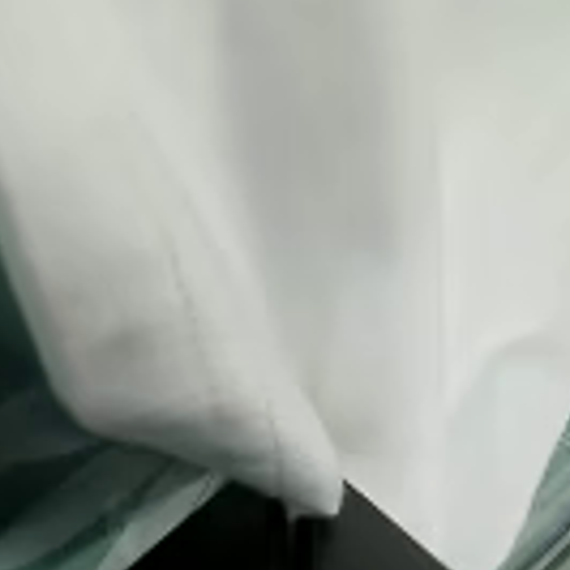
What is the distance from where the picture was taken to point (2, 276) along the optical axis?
0.11m

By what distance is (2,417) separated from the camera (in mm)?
118

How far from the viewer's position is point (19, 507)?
128mm

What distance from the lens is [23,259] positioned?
10.8 cm

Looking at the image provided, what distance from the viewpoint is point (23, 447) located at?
4.83 inches
